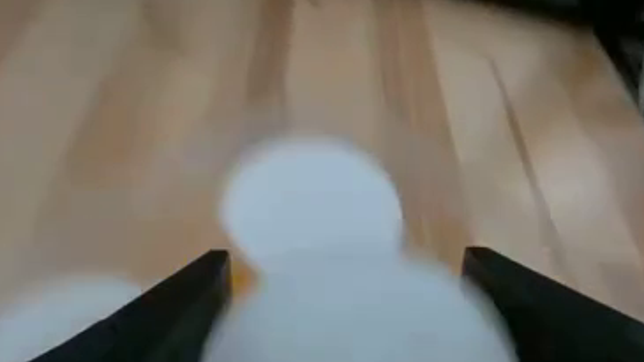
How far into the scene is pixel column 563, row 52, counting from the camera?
It's about 41.2 centimetres away.

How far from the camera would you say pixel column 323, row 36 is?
It's roughly 34.5 centimetres from the lens.

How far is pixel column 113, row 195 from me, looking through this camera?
Its depth is about 22.1 centimetres.

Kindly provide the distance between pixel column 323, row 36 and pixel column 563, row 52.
Close to 18.4 centimetres.

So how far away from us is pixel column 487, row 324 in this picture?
It's roughly 8.5 centimetres from the lens.

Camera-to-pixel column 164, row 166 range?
It's 23.8 centimetres away.

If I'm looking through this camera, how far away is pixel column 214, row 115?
26.9 centimetres or so.

